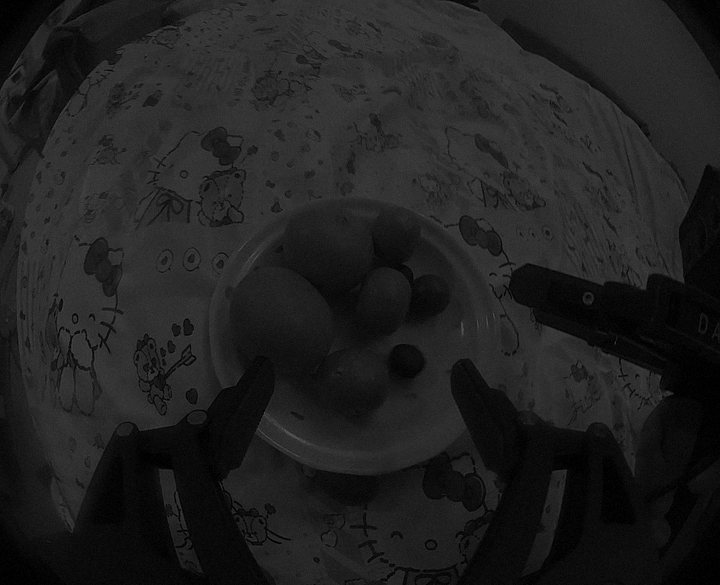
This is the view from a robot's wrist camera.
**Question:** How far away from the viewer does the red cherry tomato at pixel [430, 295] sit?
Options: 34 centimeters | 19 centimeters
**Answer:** 19 centimeters

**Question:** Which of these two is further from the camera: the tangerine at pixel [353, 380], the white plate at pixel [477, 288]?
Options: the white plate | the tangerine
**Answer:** the white plate

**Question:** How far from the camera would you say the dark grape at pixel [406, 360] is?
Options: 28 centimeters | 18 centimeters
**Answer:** 18 centimeters

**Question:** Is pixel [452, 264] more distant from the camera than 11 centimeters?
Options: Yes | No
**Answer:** Yes

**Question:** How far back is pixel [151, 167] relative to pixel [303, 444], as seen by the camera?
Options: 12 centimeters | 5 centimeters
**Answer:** 5 centimeters

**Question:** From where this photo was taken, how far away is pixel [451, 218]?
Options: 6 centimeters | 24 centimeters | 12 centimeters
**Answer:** 24 centimeters

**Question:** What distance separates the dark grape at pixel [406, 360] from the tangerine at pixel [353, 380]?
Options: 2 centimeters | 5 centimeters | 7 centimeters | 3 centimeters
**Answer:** 5 centimeters

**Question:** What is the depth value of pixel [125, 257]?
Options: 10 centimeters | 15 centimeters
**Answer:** 15 centimeters

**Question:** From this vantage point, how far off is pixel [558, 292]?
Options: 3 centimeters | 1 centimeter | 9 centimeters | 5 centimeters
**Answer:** 9 centimeters

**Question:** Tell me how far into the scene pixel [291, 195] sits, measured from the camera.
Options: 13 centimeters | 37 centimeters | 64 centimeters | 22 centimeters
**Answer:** 22 centimeters

